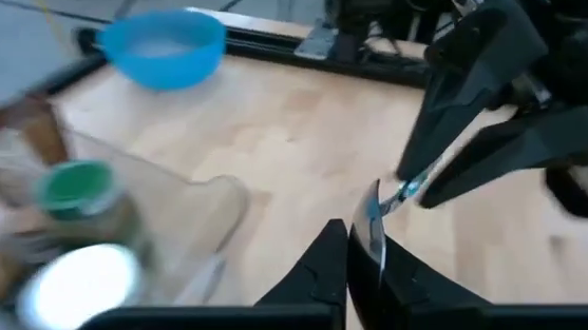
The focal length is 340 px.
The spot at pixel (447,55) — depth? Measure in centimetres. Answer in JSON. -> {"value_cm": 16.4}
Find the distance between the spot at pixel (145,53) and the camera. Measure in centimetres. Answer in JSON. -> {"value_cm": 56.1}
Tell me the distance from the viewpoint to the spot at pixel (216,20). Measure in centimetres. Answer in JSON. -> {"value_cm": 53.9}
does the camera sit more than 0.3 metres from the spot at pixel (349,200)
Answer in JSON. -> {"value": true}
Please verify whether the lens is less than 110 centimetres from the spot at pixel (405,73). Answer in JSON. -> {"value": true}
